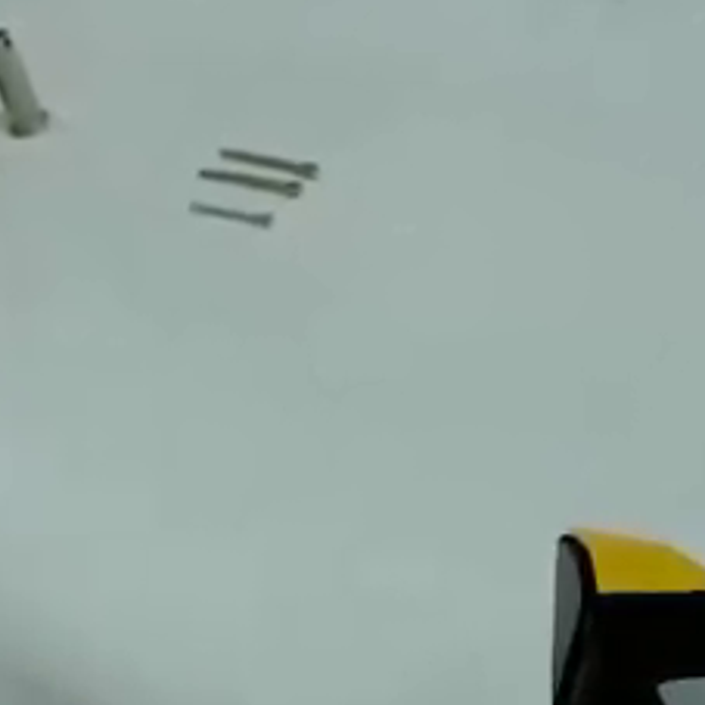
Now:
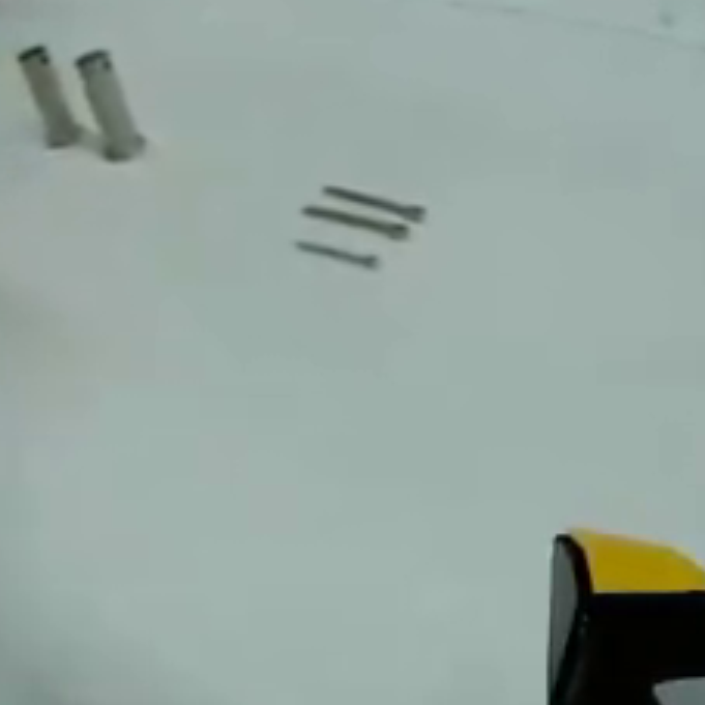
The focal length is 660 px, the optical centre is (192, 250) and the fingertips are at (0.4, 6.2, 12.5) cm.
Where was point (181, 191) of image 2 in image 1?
[84, 161]
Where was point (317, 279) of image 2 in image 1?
[211, 242]
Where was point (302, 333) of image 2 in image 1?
[197, 295]
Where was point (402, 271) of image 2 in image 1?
[296, 230]
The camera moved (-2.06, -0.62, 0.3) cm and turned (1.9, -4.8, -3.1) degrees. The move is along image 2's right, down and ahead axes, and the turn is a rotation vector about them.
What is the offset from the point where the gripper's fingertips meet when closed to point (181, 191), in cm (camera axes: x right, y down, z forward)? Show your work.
In image 1: (84, 161)
Lens distortion: too large to triangulate
Depth ≈ 35.5 cm
Right of the camera = (x - centre x) × depth / focal length = (181 - 192) × 35.5 / 660 = -0.6 cm
Down from the camera = (y - centre y) × depth / focal length = (191 - 250) × 35.5 / 660 = -3.2 cm
From the fingertips = (right, down, depth) - fingertips = (-0.6, -3.2, 35.5) - (0.4, 6.2, 12.5) = (-1.0, -9.4, 23.0) cm
Between the fingers? no
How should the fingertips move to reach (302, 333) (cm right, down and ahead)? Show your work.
In image 1: (197, 295)
Lens distortion: small
Without the rotation = (197, 295) rotated by (-1.9, 4.8, 3.1) degrees = (249, 319)
Disparity in x = 249 - 302 = -53 px
Pixels from centre = 249 - 192 = 57 px
Depth = (focal length × move right - pixels from centre × move ahead) / disparity = (660 × (-2.06) - 57 × 0.3) / (-53) = (-1359.6 - 17.1) / (-53) = -1376.7 / (-53) = 26.0 cm
Right of the camera = (x - centre x) × depth / focal length = (302 - 192) × 26.0 / 660 = 4.3 cm
Down from the camera = (y - centre y) × depth / focal length = (333 - 250) × 26.0 / 660 = 3.3 cm
From the fingertips = (right, down, depth) - fingertips = (4.3, 3.3, 26.0) - (0.4, 6.2, 12.5) = (3.9, -2.9, 13.5) cm
Between the fingers? no
